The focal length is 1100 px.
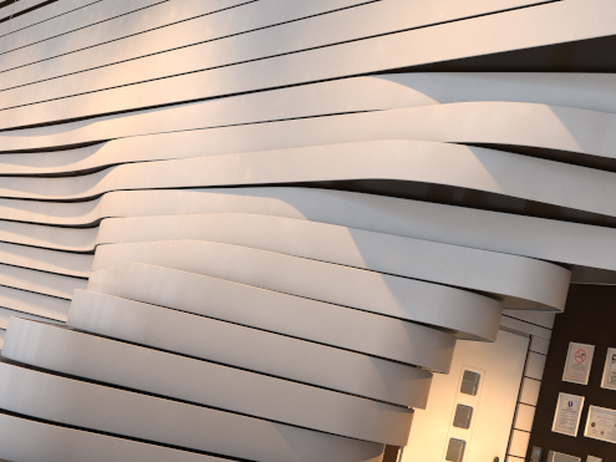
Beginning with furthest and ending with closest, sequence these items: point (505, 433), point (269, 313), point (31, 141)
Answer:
point (31, 141), point (505, 433), point (269, 313)

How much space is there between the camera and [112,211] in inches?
272

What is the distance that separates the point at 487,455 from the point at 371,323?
2992 mm

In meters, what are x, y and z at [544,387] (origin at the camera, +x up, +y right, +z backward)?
(-1.07, 1.61, -7.54)

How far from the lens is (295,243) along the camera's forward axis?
196 inches

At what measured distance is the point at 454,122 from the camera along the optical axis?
451 cm

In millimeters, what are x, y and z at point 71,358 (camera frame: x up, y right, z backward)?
(-506, -943, -4323)

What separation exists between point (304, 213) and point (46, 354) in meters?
1.45

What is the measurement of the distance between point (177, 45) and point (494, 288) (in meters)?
3.02

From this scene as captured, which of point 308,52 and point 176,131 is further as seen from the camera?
point 176,131

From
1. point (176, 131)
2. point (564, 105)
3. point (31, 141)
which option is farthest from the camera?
point (31, 141)

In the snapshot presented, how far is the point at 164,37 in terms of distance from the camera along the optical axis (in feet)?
22.8

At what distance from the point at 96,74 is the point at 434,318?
3.95m

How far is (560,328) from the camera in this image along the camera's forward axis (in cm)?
757

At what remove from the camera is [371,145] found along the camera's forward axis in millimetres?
4732

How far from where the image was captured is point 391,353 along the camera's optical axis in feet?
15.3

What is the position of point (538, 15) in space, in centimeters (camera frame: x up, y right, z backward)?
(82, 88, -427)

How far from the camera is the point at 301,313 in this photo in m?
4.71

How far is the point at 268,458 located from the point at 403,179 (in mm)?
1280

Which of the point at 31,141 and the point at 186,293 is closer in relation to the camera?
the point at 186,293

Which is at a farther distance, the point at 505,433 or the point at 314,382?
the point at 505,433

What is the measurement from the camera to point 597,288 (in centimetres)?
741

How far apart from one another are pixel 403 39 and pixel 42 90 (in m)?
4.37
